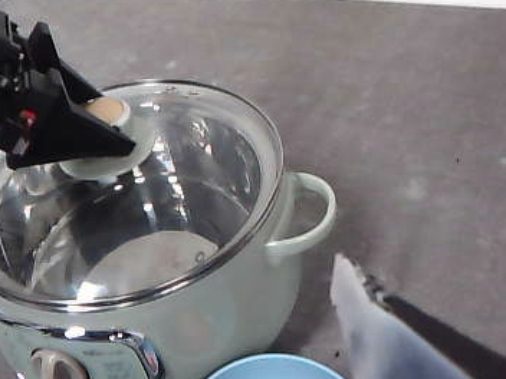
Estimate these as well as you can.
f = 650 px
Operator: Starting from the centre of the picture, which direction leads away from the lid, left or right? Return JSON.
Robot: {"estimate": "right"}
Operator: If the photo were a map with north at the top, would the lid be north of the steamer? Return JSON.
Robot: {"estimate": "yes"}
